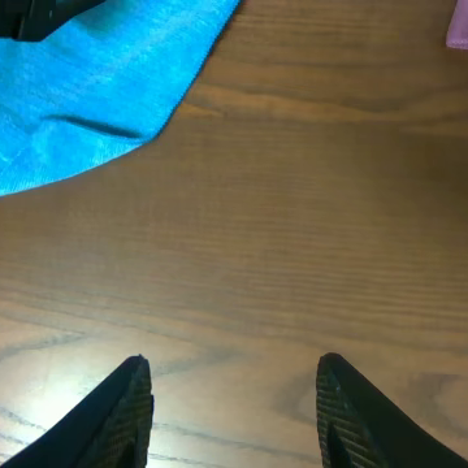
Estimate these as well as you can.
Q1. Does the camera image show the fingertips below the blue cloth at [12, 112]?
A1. yes

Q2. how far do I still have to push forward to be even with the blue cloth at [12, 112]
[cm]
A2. roughly 27.1 cm

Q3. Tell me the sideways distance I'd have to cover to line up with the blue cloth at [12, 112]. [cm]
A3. 17.5 cm to the left

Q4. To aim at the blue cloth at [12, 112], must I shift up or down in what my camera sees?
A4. up

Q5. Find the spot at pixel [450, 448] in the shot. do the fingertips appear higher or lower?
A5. higher

